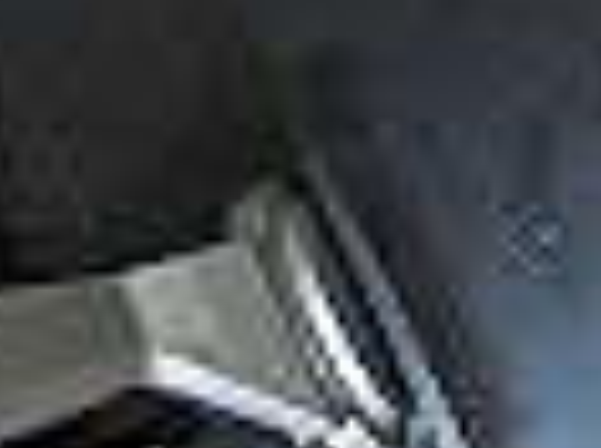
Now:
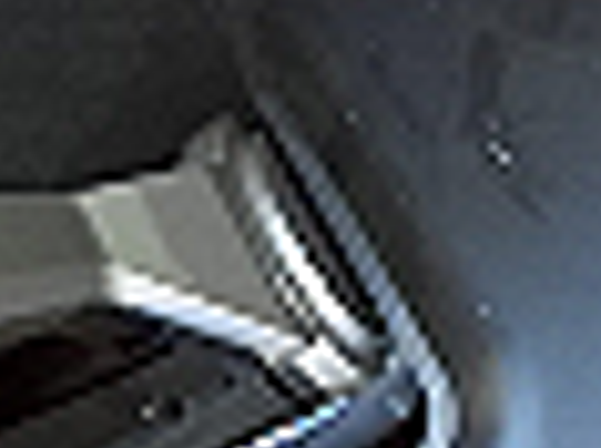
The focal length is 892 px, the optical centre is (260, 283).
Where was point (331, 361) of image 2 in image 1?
[361, 442]
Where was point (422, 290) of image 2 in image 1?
[453, 365]
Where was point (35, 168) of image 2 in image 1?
[75, 196]
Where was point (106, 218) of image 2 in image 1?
[147, 299]
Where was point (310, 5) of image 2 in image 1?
[364, 66]
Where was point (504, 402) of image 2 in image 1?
out of view
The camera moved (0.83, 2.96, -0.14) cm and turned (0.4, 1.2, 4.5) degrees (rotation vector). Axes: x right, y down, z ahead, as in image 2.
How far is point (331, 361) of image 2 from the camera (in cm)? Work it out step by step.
Match in image 1: (361, 442)
Lens distortion: small
Without the rotation = (361, 442) rotated by (-0.4, -1.2, -4.5) degrees = (355, 440)
Disparity in y = 440 − 361 = 79 px
Pixels from centre = 440 − 283 = 157 px
Depth = (focal length × move down − pixels from centre × move ahead) / disparity = (892 × 2.96 − 157 × (-0.14)) / 79 = (2640.32 − (-21.98)) / 79 = 2662.3 / 79 = 33.7 cm
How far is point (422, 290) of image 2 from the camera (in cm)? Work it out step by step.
Match in image 1: (453, 365)
Lens distortion: small
Without the rotation = (453, 365) rotated by (-0.4, -1.2, -4.5) degrees = (440, 356)
Disparity in y = 356 − 290 = 66 px
Pixels from centre = 356 − 283 = 73 px
Depth = (focal length × move down − pixels from centre × move ahead) / disparity = (892 × 2.96 − 73 × (-0.14)) / 66 = (2640.32 − (-10.22)) / 66 = 2650.54 / 66 = 40.2 cm
